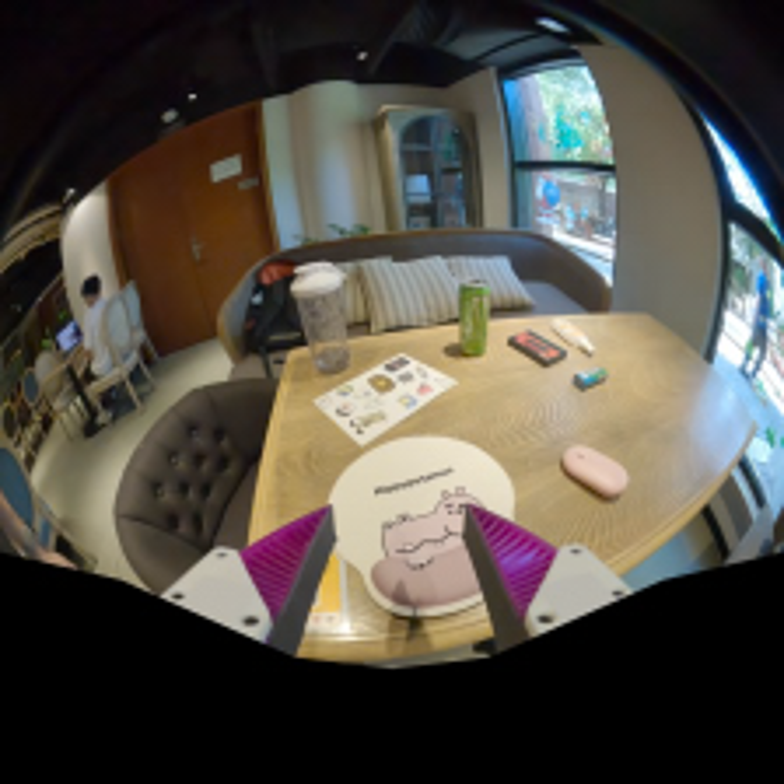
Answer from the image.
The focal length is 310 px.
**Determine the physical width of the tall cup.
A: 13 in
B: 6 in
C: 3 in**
C

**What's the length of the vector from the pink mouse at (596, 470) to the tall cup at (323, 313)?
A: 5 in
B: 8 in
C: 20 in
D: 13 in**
C

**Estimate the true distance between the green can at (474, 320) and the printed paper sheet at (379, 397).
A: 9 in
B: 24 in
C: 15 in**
A

